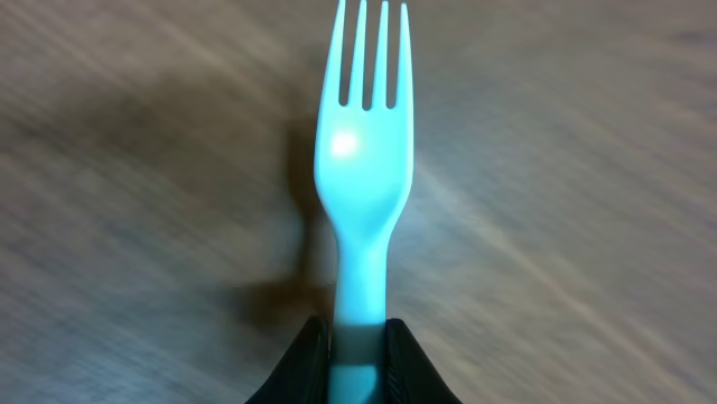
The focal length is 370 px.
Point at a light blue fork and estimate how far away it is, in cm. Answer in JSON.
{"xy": [364, 138], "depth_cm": 9.1}
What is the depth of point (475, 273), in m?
0.134
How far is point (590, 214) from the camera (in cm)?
14.5
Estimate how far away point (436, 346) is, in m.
0.131
